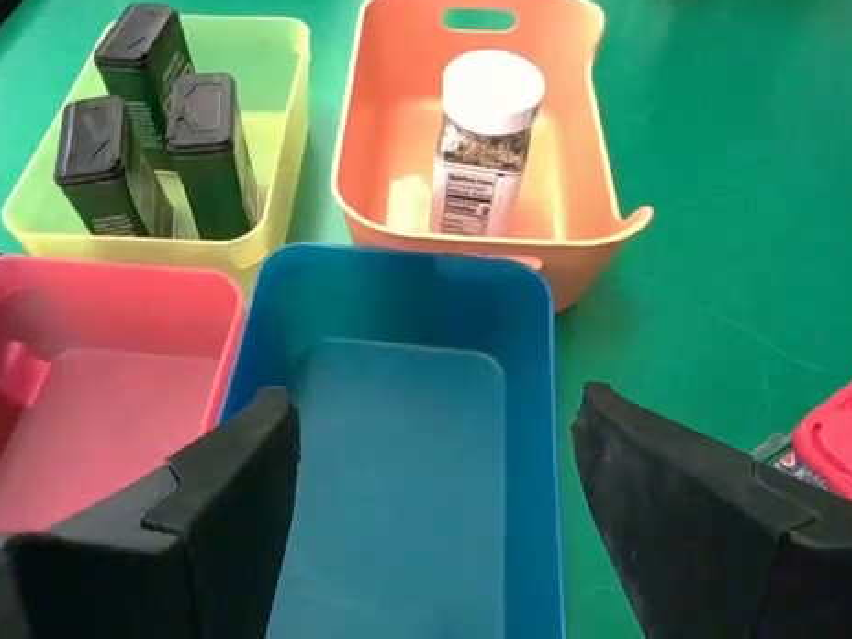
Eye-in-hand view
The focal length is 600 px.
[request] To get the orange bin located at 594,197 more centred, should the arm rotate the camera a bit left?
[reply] No
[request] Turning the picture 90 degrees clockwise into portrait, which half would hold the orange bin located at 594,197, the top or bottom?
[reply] Bottom
